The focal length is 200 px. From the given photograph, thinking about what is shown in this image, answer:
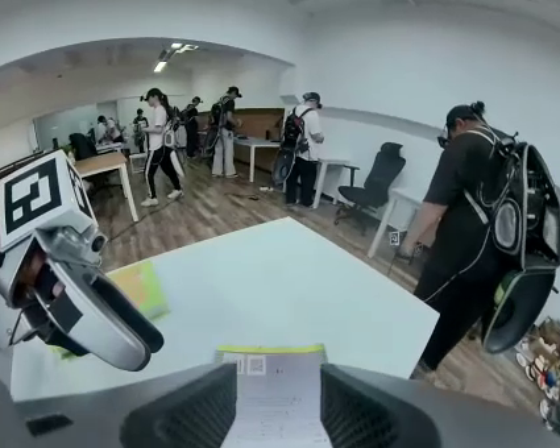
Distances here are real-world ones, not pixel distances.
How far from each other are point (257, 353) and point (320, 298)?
8.08 inches

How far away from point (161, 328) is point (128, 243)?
2.026 m

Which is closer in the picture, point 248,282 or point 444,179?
point 248,282

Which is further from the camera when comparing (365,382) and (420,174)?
(420,174)

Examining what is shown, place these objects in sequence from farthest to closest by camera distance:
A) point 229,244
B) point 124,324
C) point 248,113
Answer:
point 248,113 > point 229,244 > point 124,324

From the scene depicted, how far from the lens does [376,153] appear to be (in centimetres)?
264.5

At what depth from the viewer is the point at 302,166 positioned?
278.0cm

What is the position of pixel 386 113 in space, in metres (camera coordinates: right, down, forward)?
(1.345, -1.460, 2.325)

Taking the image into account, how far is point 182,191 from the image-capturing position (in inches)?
120.53

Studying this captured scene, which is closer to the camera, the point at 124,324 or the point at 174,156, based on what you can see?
the point at 124,324

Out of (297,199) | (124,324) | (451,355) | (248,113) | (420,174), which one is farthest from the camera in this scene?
(248,113)

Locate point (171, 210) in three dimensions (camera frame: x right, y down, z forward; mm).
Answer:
(-1465, -232, 2541)

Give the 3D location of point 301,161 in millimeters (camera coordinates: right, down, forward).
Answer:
(287, -864, 2746)

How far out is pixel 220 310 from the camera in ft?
1.194

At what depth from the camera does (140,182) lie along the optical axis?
139.34 inches

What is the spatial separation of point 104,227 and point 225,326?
8.866 feet

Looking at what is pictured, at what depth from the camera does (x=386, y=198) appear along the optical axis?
2.407 metres

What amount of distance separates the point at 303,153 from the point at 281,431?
2.735 meters

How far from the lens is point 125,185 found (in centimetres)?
196.6

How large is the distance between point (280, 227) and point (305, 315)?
382 mm

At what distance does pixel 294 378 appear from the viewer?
9.47 inches

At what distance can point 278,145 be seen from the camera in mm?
3750

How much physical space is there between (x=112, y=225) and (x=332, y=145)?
10.960 ft
